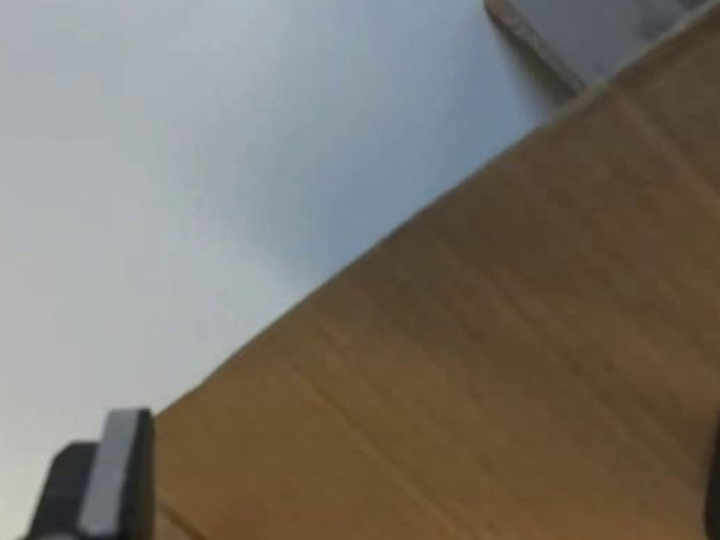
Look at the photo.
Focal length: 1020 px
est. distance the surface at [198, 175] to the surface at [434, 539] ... 6.0 in
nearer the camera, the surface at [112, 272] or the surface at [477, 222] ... the surface at [477, 222]
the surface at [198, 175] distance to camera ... 11.5 in
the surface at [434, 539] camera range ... 6.7 in
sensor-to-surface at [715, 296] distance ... 6.0 in
